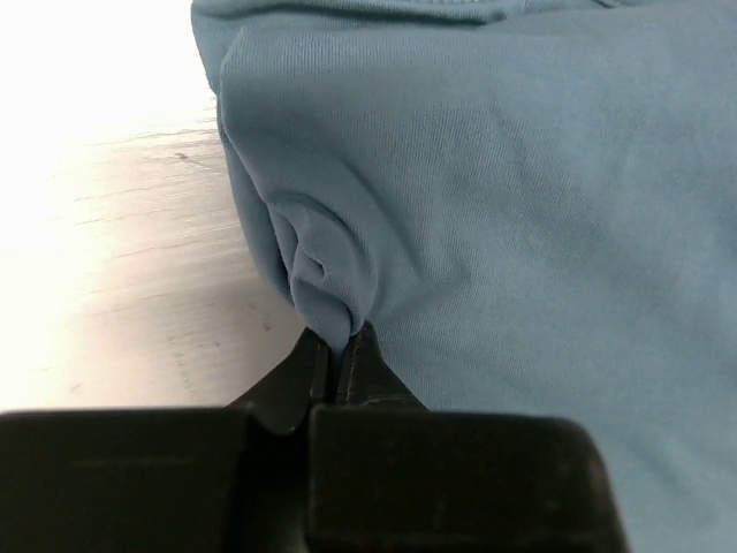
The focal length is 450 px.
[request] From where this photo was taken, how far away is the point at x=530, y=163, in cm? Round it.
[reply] 13 centimeters
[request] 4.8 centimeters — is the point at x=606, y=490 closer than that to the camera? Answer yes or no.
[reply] yes
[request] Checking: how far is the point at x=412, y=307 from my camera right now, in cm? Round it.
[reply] 14 centimeters
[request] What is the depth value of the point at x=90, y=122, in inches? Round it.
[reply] 5 inches
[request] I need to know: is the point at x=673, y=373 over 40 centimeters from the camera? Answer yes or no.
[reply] no
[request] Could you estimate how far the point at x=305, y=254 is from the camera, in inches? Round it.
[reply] 5 inches
